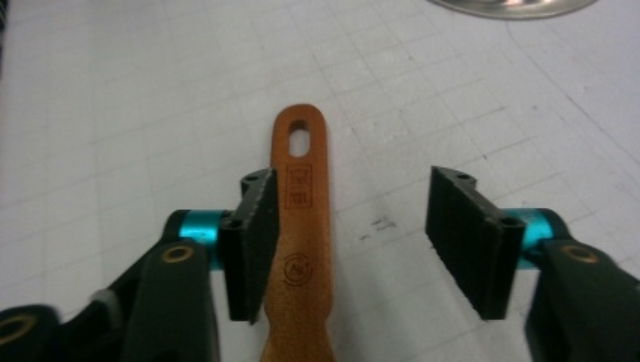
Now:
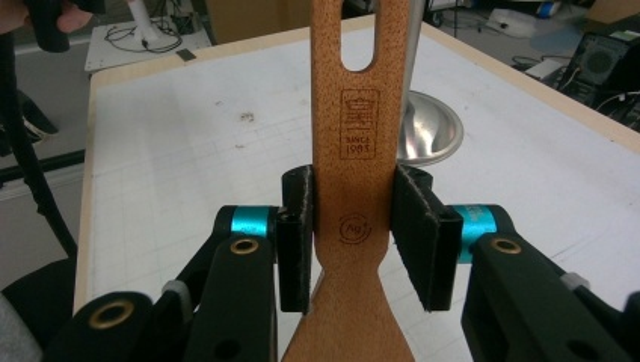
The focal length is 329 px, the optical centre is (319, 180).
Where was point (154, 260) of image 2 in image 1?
[91, 157]
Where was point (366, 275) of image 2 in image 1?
moved
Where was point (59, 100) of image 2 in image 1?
out of view
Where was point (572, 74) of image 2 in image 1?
out of view
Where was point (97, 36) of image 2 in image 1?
out of view
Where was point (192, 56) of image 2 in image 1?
out of view
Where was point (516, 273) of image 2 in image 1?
on the gripper
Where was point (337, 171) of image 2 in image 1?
moved
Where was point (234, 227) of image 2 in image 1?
on the gripper
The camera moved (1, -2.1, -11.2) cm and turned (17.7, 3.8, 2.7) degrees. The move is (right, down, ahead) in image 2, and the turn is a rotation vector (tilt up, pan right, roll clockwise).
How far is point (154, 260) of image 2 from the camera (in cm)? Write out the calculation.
In image 1: (91, 157)
Lens distortion: small
With the camera's turn undone = (91, 157) rotated by (-17.7, -3.8, -2.7) degrees = (50, 274)
Parallax in x = 50 - 154 = -104 px
Pixels from centre = 50 - 319 = -269 px
Depth = (focal length · move right - pixels from centre · move ahead) / parallax = (329 · 1 - (-269) · (-11.2)) / (-104) = (329 - 3012.8) / (-104) = -2683.8 / (-104) = 25.8 cm
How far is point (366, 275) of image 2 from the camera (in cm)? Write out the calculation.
In image 1: it moved, so can't triangulate
Estimated depth ≈ 9.9 cm
